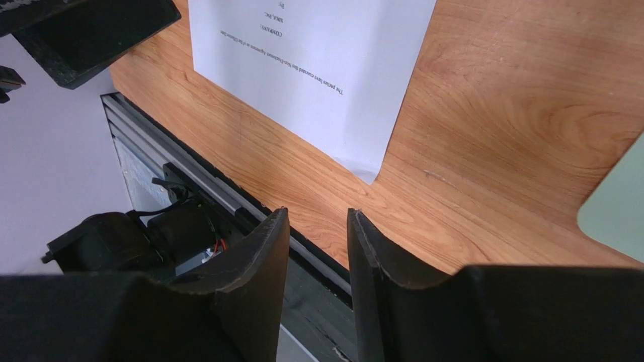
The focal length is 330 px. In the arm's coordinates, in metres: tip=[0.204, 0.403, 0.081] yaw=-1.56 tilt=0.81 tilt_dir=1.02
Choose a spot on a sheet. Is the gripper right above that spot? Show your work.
Sheet: at (312, 58)
Where the gripper would land: (393, 167)
Error right in the picture ≈ -0.062 m
Error up in the picture ≈ 0.058 m
Picture right, in the arm's axes = (cos(yaw), sin(yaw)) = (cos(-1.56), sin(-1.56)) = (0.011, -1.000)
Picture up, in the arm's axes = (-sin(yaw), cos(yaw)) = (1.000, 0.011)
Move = error right * picture right + error up * picture up = -0.062 * (0.011, -1.000) + 0.058 * (1.000, 0.011) = (0.057, 0.063) m
New position = tip + move = (0.204, 0.403) + (0.057, 0.063) = (0.261, 0.466) m
Distance to move = sqrt(0.057^2 + 0.063^2) = 0.085 m
Lined up (within 0.02 m)? 0.085 >= 0.02, so no
